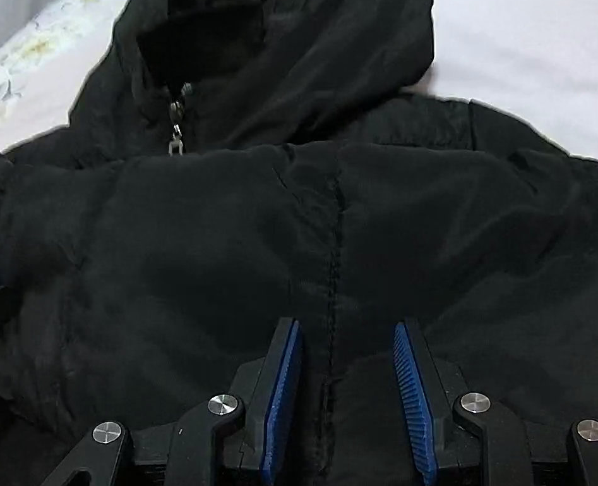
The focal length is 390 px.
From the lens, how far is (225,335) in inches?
4.86

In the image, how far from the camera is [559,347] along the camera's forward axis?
99mm

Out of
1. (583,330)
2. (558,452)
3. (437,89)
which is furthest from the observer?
(437,89)

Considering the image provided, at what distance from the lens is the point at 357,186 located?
0.474 ft

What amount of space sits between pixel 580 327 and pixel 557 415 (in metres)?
0.030

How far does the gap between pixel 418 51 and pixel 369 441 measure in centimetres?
19.3

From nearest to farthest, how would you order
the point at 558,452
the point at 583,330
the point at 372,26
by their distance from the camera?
the point at 558,452 → the point at 583,330 → the point at 372,26

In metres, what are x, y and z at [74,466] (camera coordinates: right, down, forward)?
(-0.044, 0.042, 0.056)

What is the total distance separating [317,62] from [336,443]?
0.183 metres

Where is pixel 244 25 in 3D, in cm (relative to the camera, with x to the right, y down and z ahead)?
(-3.9, -13.9, 22.2)

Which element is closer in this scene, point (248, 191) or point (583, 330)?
point (583, 330)

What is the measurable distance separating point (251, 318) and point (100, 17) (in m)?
0.616

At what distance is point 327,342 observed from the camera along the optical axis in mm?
119

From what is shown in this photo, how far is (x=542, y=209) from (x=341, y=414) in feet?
0.338

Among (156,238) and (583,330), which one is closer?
(583,330)

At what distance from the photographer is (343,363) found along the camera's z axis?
116 mm

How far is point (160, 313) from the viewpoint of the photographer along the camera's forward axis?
0.415ft

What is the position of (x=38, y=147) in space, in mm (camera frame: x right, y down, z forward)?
(-216, -75, 260)

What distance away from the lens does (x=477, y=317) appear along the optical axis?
11.6 cm

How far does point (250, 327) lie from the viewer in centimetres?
12.4

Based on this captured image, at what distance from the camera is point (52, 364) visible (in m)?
0.123

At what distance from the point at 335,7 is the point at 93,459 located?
0.244 metres

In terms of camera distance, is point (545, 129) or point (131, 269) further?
point (545, 129)
